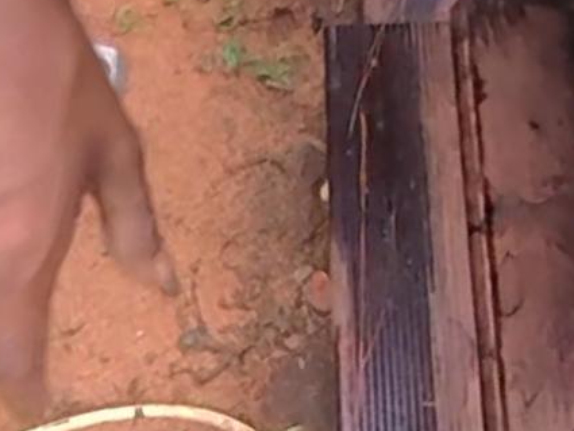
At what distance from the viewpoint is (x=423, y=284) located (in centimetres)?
51.1

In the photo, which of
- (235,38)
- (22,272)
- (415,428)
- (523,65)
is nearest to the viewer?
(22,272)

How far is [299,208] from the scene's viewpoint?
575 mm

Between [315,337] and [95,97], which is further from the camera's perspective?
[315,337]

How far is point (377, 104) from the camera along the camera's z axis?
540mm

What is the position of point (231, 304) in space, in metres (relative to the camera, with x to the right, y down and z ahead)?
(-0.039, 0.062, 0.561)

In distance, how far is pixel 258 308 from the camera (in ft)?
1.837

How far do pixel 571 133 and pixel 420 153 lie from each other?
11.3 cm

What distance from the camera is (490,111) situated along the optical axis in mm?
535

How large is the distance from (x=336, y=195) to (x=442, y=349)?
0.118 metres

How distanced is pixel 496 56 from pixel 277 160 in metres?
0.170

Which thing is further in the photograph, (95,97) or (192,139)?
(192,139)

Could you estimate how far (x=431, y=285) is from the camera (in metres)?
0.511

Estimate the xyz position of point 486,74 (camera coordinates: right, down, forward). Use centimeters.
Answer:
(13.7, -9.6, 54.0)

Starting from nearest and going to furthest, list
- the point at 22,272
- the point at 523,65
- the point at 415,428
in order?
the point at 22,272 → the point at 415,428 → the point at 523,65

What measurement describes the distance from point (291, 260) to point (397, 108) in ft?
0.425

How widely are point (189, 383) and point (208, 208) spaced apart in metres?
0.122

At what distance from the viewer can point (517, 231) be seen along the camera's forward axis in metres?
0.519

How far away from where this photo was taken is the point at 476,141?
531mm

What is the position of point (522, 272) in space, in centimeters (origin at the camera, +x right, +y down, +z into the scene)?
(15.1, 3.6, 51.5)

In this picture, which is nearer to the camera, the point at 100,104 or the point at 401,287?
the point at 100,104

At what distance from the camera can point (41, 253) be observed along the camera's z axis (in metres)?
0.256

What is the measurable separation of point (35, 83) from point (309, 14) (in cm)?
39.6
